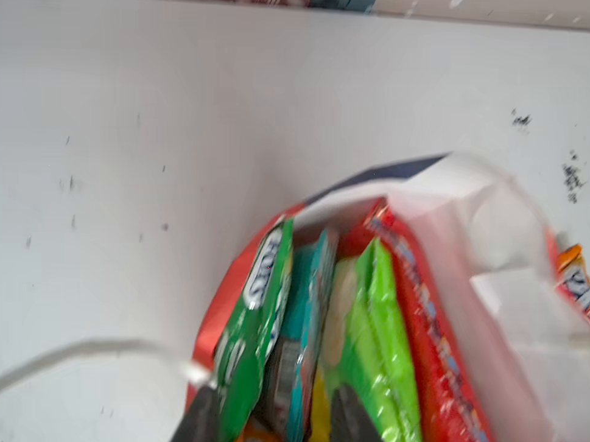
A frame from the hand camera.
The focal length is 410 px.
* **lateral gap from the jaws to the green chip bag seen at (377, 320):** Right 0.058 meters
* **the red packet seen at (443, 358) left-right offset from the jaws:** Right 0.092 meters
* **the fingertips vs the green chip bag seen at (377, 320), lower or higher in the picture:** Lower
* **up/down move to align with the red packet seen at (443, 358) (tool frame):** Down 0.092 meters
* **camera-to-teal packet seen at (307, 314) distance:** 0.275 meters
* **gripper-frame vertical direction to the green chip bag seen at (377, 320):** Down
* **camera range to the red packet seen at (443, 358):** 0.217 meters
